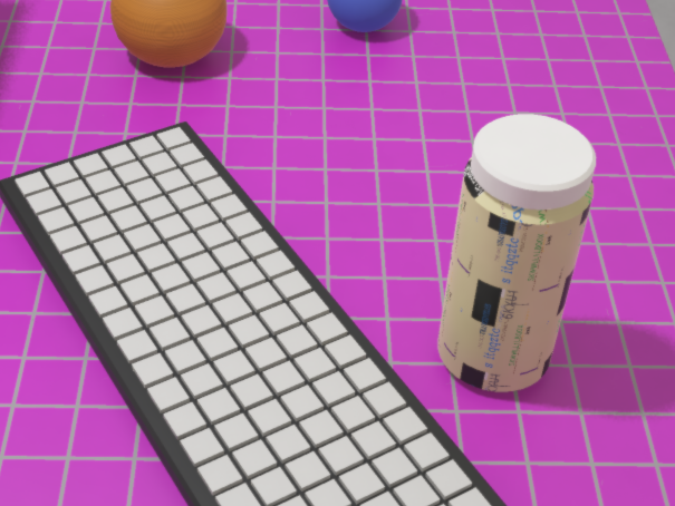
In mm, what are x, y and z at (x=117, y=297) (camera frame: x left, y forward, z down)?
(121, 646, 24)

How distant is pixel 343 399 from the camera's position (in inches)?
23.75

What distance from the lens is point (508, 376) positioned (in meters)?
0.61

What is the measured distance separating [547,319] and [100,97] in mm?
372

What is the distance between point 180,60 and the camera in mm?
811

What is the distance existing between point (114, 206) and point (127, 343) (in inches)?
4.40

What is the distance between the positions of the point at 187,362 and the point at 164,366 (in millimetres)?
12

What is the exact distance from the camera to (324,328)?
636mm

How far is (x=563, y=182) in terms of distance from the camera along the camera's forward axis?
53.3 centimetres

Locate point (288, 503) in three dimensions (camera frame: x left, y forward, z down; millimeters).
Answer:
(23, 553, 118)

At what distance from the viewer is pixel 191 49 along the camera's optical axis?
804mm

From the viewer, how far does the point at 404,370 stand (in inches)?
25.17

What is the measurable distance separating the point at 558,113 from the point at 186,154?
26.3cm

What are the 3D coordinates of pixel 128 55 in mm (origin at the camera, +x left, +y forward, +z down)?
(151, 846, -143)

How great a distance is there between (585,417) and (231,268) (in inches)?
8.38

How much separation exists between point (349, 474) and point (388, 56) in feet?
1.27

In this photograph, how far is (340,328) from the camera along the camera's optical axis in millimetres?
637

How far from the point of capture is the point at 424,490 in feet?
1.84
